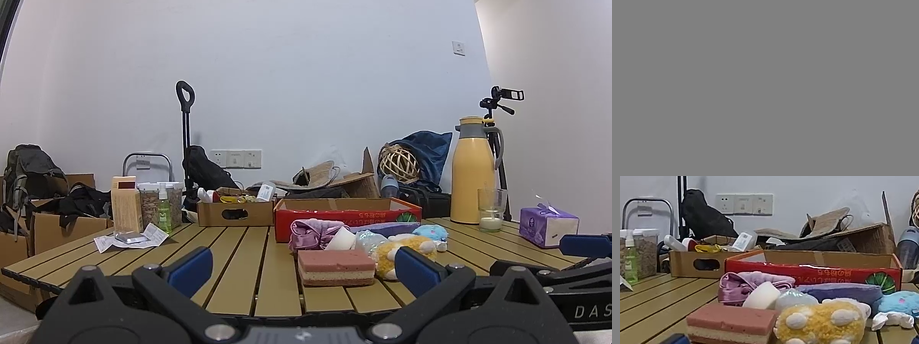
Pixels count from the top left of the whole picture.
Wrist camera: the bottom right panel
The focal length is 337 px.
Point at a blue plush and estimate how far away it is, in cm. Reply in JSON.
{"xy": [903, 305], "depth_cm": 48.2}
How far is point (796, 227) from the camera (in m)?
1.384
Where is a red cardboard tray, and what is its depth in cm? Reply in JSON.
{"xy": [815, 271], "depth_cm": 58.3}
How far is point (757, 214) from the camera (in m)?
1.402
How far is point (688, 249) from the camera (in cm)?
84.8
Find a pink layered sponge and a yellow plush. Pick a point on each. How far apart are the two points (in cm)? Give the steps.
Pink layered sponge: at (732, 328), depth ≈ 37.2 cm
Yellow plush: at (822, 326), depth ≈ 36.7 cm
Difference in the image plane ≈ 10.2 cm
Depth difference = 37.2 - 36.7 = 0.5 cm
Total distance = √(difference in the image plane² + depth difference²) = √(10.2² + 0.5²) = 10.2 cm
